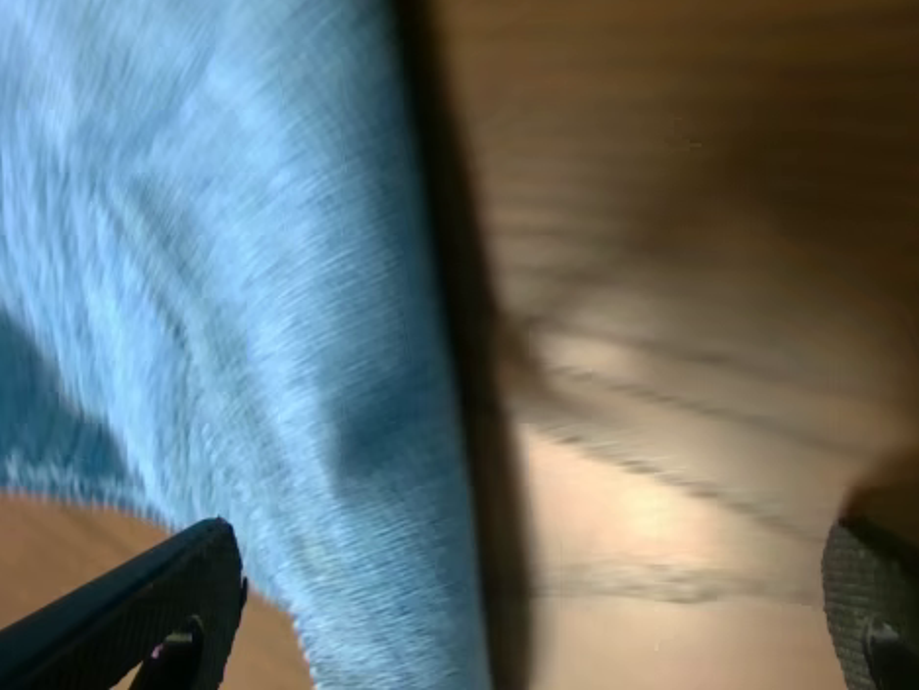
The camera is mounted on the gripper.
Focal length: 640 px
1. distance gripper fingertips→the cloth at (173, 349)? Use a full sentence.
The separation between the fingertips and the cloth at (173, 349) measures 11.0 cm.
